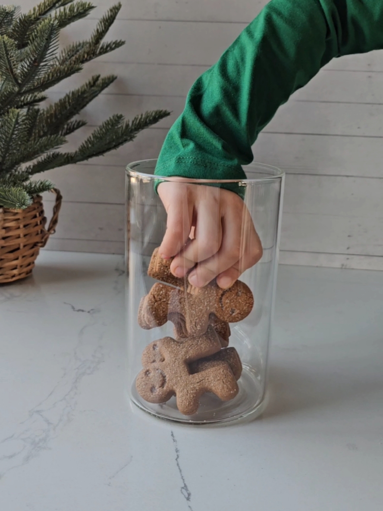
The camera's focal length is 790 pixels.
Would a 8 cm slot accommodate the clear glass cylinder container at (199, 311) widthwise? No
Actual length of the clear glass cylinder container at (199, 311), please. Use a full sentence. Measured along its longest side, the clear glass cylinder container at (199, 311) is about 19.5 cm.
Could you tell me how long the stack of cookies at (191, 339) is in the real world? Use a full sentence. In the real world, the longest dimension of the stack of cookies at (191, 339) is about 12.1 cm.
What's the camera's distance to the stack of cookies at (191, 339)? Use a full sentence. The distance from the camera to the stack of cookies at (191, 339) comes out to 62.1 cm.
Quick question, how long is the gingerbread man cookie at (194, 306)? Use a full sentence. At its longest, the gingerbread man cookie at (194, 306) measures roughly 9.0 cm.
